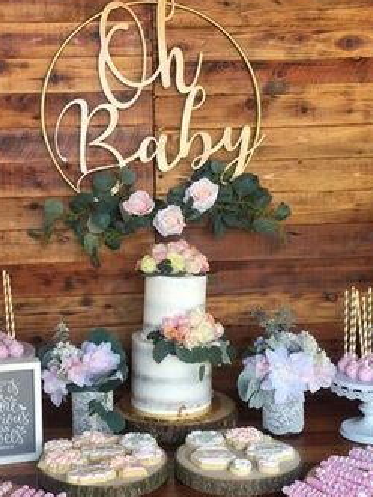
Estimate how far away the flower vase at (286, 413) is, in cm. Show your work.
Opposite edges: (261, 416), (304, 416)
Actual size ≈ 12.3 cm
Size in the image = 304 − 261 = 43 px
Focal length ≈ 870 px
Distance from the camera = focal length × actual size / size in the image = 870 × 12.3 / 43 = 248.9 cm
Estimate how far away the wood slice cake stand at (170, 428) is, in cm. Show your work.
Opposite edges: (124, 423), (237, 417)
Actual size ≈ 31.9 cm
Size in the image = √((237 − 124)² + (423 − 417)²) = 113 px
Distance from the camera = focal length × actual size / size in the image = 870 × 31.9 / 113 = 245.6 cm
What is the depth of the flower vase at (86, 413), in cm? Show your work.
Opposite edges: (92, 390), (92, 431)
Actual size ≈ 11.6 cm
Size in the image = 431 − 390 = 41 px
Distance from the camera = focal length × actual size / size in the image = 870 × 11.6 / 41 = 246.1 cm
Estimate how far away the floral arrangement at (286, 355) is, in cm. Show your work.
Opposite edges: (239, 372), (335, 372)
Actual size ≈ 27.0 cm
Size in the image = 335 − 239 = 96 px
Distance from the camera = focal length × actual size / size in the image = 870 × 27.0 / 96 = 244.7 cm
